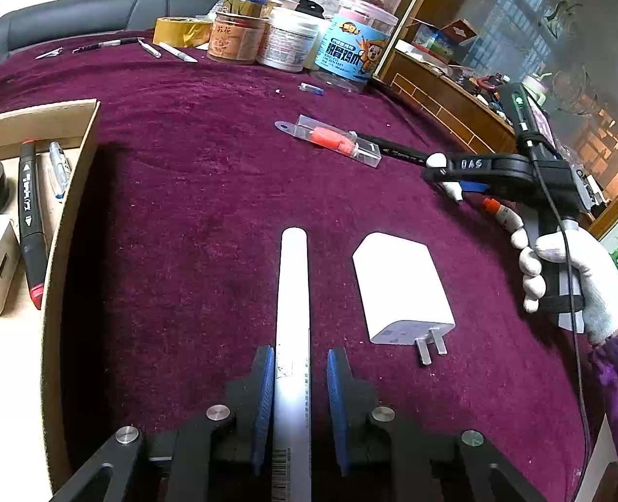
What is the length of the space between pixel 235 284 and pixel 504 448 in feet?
0.634

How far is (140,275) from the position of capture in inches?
4.93

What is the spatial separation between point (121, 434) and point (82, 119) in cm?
19.9

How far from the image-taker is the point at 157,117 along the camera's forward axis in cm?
22.0

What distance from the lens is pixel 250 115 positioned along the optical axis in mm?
271

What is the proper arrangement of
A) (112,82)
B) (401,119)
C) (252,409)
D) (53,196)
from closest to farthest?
(252,409)
(53,196)
(112,82)
(401,119)

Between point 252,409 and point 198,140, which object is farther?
point 198,140

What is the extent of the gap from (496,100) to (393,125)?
0.794 metres

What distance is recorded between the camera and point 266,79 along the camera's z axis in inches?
14.43

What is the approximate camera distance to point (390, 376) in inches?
5.46

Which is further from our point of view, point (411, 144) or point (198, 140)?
point (411, 144)

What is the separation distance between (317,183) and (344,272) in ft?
0.281

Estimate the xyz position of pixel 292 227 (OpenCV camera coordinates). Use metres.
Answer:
(-0.010, -0.014, 0.183)

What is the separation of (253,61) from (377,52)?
198 mm

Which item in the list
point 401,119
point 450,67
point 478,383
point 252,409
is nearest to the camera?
point 252,409

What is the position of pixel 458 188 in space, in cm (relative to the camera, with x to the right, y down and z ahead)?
(16.9, -7.4, 30.4)

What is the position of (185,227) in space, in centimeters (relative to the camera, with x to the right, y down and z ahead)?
(-6.7, -1.4, 15.4)

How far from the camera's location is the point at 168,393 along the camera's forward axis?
0.097 metres

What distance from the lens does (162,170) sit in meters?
0.178

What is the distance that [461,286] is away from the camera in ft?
0.698

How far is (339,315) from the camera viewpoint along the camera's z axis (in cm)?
15.3

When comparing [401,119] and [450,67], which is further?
[450,67]

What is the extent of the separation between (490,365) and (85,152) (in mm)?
290
